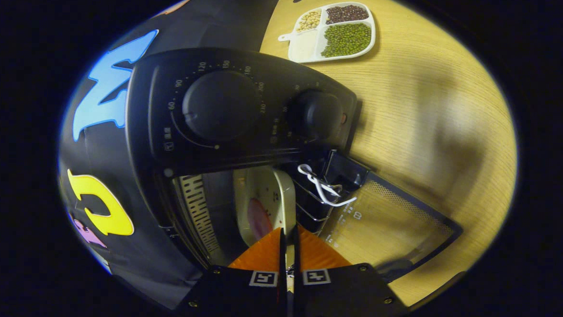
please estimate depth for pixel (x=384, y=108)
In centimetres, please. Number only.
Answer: 11.8
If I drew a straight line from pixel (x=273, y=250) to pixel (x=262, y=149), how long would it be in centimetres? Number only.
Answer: 8.2
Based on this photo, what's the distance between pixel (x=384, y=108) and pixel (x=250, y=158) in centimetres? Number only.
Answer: 13.5
